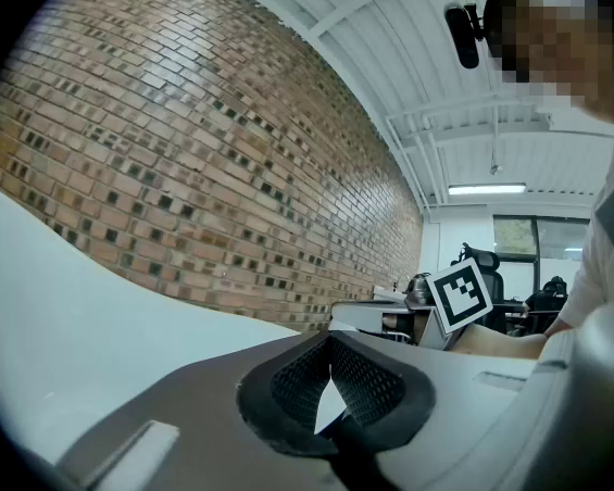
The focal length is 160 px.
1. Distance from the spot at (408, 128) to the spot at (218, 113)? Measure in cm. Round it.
Approximately 211 centimeters.
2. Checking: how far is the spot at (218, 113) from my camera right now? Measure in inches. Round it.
Approximately 22 inches.
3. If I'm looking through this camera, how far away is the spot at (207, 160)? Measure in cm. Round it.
Approximately 57 centimeters.
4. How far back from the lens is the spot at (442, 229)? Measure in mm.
Approximately 2571 millimeters.
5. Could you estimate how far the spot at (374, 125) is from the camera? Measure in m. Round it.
Approximately 1.42 meters.
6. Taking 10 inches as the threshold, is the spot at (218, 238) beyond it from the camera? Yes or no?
Yes.
